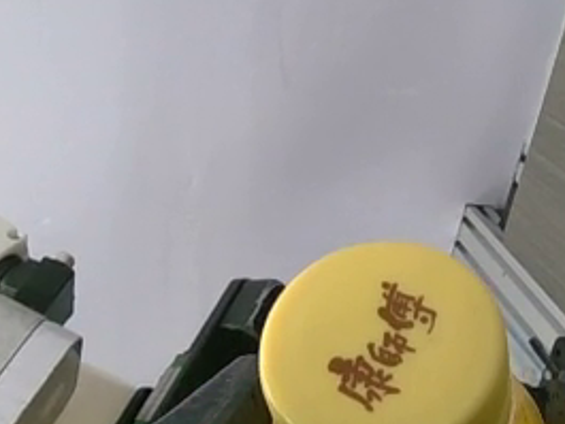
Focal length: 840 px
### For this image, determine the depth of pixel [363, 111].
0.785 m

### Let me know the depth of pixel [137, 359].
0.863 m

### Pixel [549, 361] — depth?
0.691 m

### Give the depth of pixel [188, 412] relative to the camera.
0.114 m

